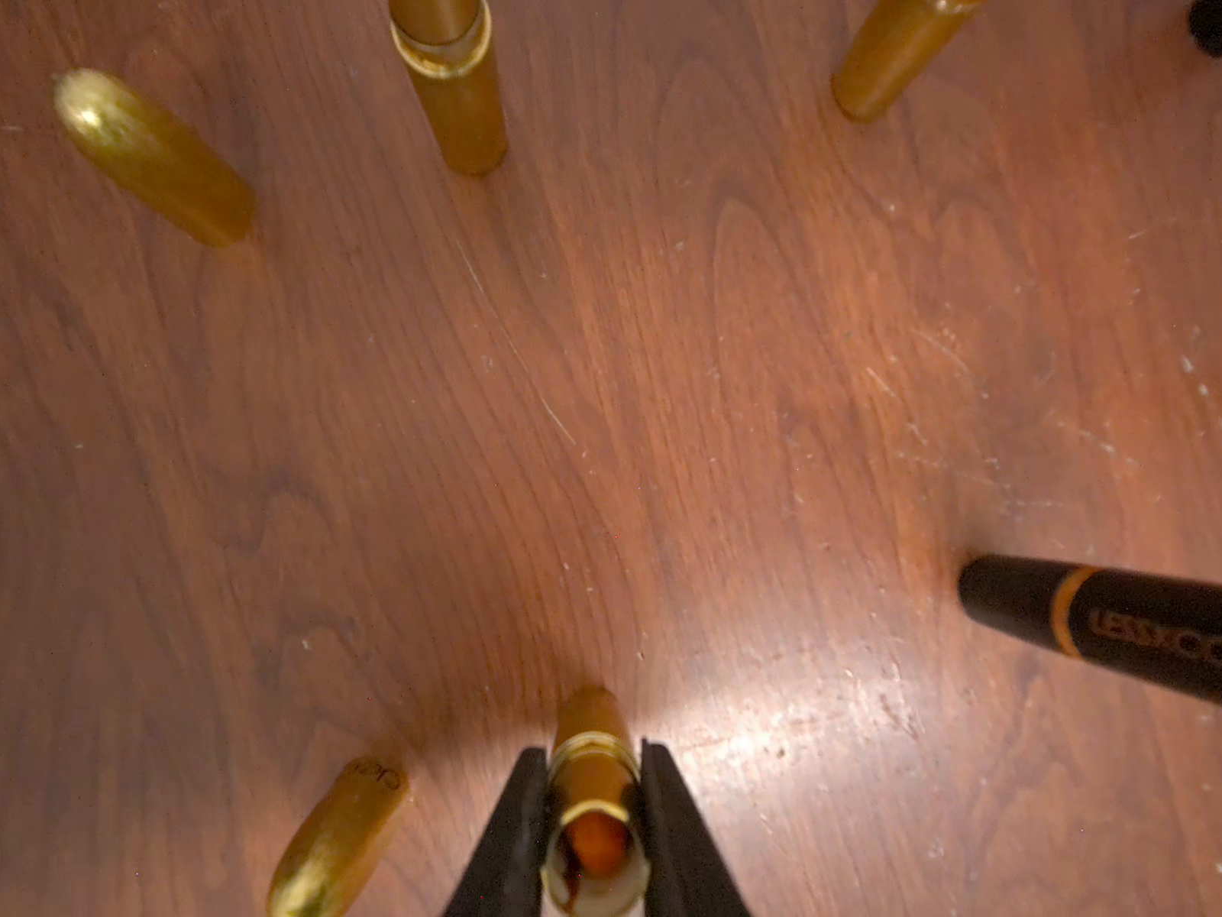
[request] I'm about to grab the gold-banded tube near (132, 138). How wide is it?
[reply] 1.8 cm
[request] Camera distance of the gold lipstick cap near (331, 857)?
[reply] 10.5 cm
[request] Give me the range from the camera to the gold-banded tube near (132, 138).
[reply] 10.1 cm
